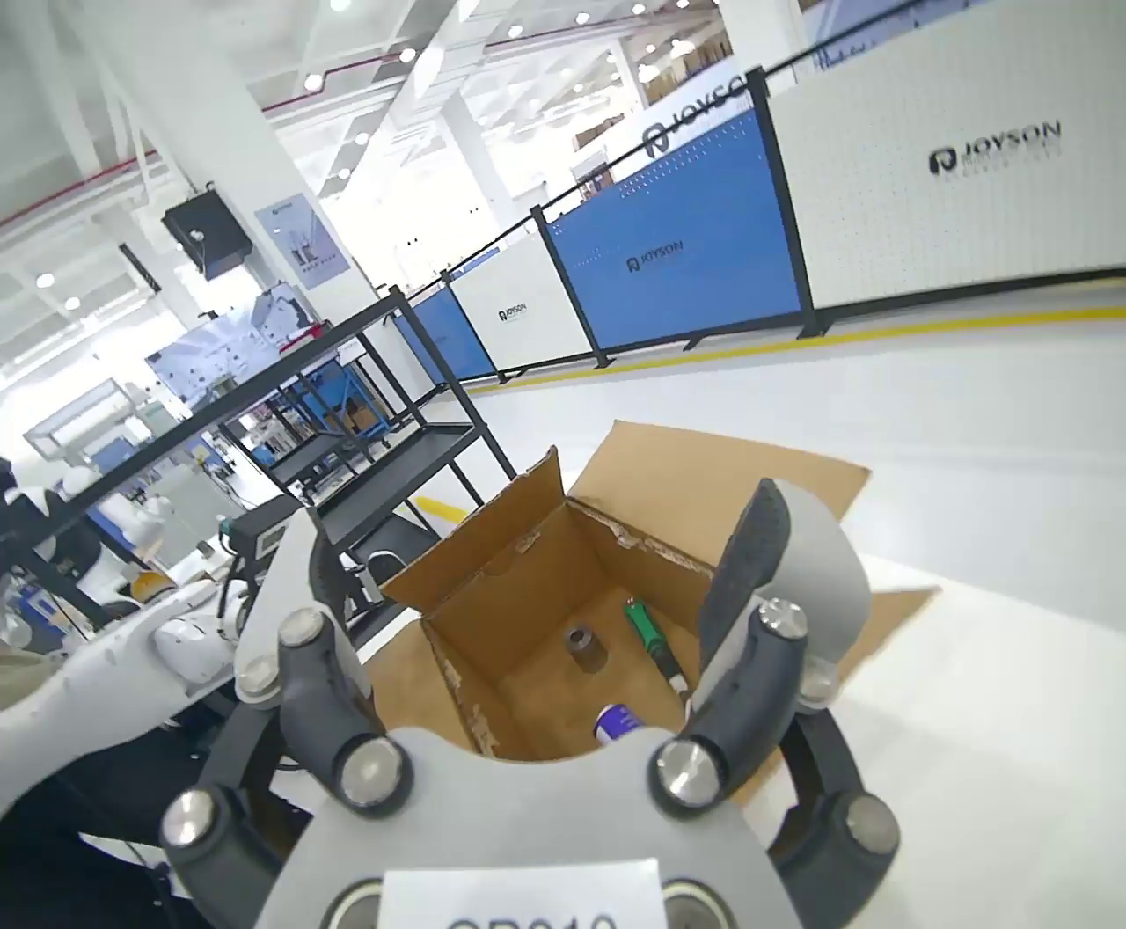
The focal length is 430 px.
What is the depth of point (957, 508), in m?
1.077
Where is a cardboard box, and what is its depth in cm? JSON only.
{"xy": [510, 682], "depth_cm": 54.7}
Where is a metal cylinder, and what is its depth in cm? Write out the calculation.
Pixel: (584, 647)
Edge pixels: (571, 628), (600, 668)
Span in the image = √((600 - 571)² + (668 - 628)²) = 49 px
Physical span ≈ 5.8 cm
Depth = focal length × physical span / span in the image = 430 × 5.8 / 49 = 50.9 cm
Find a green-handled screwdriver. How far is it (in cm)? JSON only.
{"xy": [639, 618], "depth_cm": 50.1}
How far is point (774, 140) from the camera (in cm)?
173.2
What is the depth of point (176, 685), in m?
0.416
